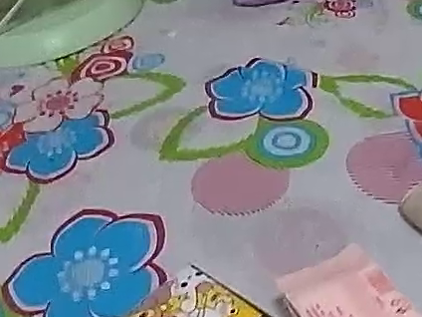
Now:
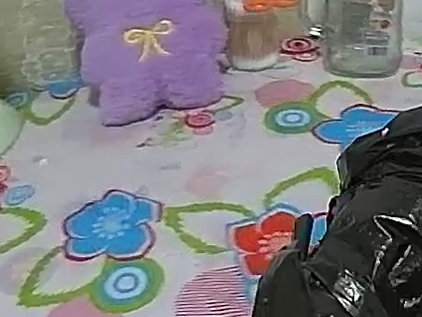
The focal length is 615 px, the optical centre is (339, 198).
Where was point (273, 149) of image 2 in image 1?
[421, 35]
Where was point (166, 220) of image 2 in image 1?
[323, 87]
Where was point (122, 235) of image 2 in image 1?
[275, 98]
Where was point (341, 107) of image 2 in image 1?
out of view
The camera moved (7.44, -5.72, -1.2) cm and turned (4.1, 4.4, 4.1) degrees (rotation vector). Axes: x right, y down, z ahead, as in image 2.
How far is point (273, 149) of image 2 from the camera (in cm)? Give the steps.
Same point in image 1: (421, 35)
Lens distortion: too large to triangulate
Depth ≈ 48.9 cm
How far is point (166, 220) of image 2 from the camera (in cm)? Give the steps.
Same point in image 1: (323, 87)
Lens distortion: too large to triangulate
Depth ≈ 41.8 cm
